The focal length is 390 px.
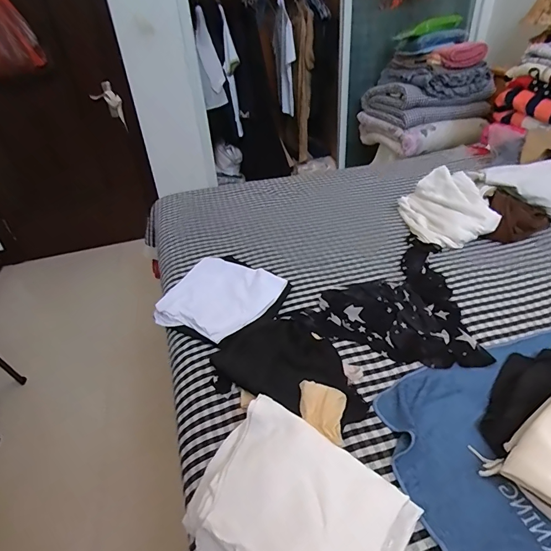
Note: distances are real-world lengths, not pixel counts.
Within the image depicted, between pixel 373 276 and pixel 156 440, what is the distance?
4.323 ft

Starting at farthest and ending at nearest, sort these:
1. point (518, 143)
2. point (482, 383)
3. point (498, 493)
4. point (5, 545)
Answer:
point (518, 143) > point (5, 545) > point (482, 383) > point (498, 493)

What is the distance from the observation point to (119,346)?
196.2 centimetres

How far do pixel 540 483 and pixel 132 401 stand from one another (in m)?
1.692

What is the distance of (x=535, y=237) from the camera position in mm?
1174

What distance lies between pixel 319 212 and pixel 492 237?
0.581 m

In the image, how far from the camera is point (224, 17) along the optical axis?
7.787 feet

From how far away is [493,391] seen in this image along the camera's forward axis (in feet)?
2.427

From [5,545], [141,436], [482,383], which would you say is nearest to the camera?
[482,383]

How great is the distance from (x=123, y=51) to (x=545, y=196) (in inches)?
85.76

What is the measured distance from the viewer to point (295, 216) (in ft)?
4.696

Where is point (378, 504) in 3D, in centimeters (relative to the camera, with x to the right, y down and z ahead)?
(14.4, 32.1, 54.1)

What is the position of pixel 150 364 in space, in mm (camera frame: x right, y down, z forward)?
(-621, 442, 1920)

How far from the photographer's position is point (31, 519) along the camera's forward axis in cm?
144.7

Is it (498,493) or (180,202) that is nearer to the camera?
(498,493)

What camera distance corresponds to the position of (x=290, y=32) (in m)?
2.516

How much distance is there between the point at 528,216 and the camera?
3.859ft

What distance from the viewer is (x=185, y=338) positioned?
91.5cm

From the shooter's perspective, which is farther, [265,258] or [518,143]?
[518,143]

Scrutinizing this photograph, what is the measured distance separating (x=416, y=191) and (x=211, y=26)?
179.6cm

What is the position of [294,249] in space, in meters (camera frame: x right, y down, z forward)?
(0.061, -0.086, 1.263)

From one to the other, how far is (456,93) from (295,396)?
2.253m

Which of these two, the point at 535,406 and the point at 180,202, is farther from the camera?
the point at 180,202
